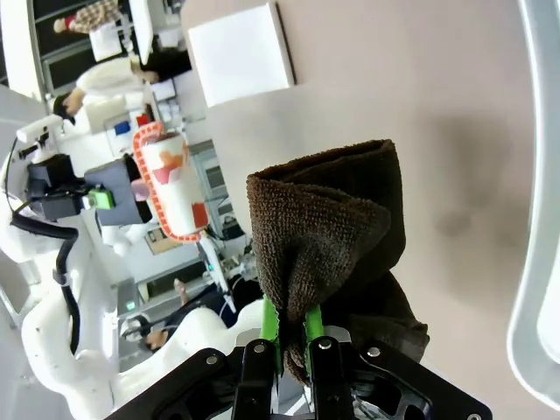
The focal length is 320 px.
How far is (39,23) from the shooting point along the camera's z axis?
3719 mm

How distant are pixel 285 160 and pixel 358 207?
35.6cm

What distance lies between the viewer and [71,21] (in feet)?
9.449

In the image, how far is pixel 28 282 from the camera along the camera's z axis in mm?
2279

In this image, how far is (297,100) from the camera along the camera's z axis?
1.212 ft

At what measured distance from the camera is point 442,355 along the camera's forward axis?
0.288 m

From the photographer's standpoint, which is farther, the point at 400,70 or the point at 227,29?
the point at 227,29

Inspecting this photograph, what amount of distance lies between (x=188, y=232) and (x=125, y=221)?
107mm

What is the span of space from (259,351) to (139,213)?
0.305 m

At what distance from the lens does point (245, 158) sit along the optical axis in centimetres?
61.7

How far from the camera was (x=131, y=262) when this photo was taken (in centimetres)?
557.1

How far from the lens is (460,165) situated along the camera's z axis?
20.3cm

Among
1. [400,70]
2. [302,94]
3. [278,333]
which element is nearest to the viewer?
[278,333]

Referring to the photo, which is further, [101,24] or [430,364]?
[101,24]

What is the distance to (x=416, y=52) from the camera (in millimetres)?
196

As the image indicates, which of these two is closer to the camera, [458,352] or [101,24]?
[458,352]

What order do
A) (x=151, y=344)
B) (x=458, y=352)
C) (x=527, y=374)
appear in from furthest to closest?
(x=151, y=344) → (x=458, y=352) → (x=527, y=374)

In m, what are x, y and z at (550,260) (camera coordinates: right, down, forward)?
(0.166, 0.027, 0.143)

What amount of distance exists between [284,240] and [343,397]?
6.0 cm

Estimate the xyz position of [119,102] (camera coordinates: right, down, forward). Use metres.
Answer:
(-2.631, -1.872, 4.546)

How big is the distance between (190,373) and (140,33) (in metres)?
1.862

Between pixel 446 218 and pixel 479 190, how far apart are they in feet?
0.144

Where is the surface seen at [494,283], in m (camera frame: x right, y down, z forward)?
(0.167, 0.052, 0.205)
